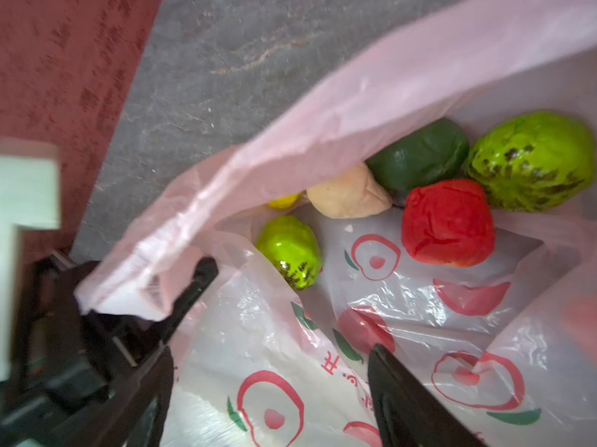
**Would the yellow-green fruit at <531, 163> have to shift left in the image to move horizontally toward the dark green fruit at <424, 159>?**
yes

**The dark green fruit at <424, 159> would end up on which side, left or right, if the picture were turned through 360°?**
right

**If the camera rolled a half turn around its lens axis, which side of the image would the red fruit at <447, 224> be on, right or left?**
left

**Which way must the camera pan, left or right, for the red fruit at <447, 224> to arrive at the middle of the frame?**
right

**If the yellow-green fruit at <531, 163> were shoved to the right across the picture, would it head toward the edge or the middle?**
the edge

